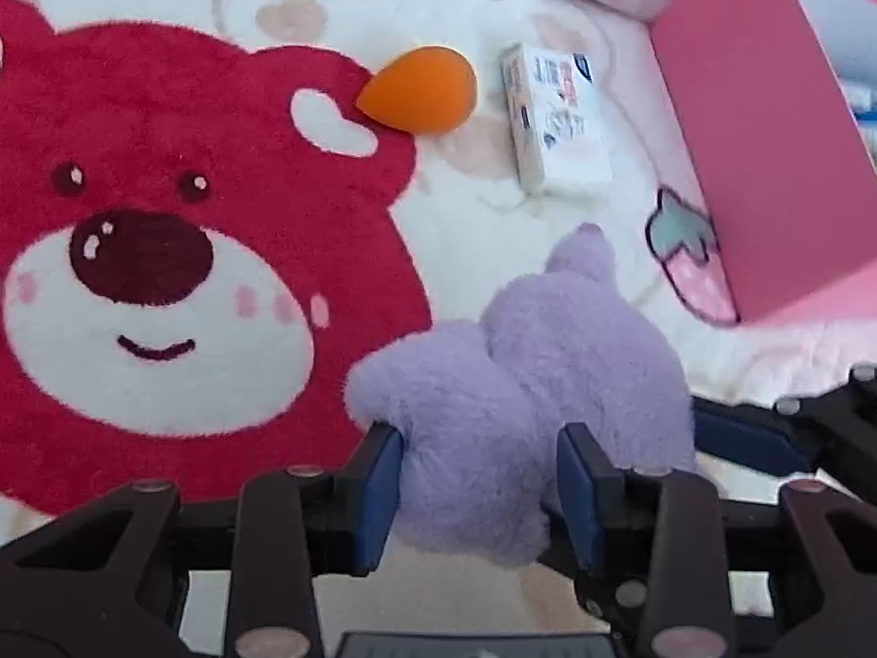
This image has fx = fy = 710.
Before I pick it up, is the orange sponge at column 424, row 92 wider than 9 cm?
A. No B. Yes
A.

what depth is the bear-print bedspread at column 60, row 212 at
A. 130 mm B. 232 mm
B.

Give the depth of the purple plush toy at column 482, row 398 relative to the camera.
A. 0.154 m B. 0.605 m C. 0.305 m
A.

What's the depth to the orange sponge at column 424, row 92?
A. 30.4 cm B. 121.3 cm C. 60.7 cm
A.

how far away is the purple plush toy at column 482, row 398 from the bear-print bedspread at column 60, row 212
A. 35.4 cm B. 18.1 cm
B.

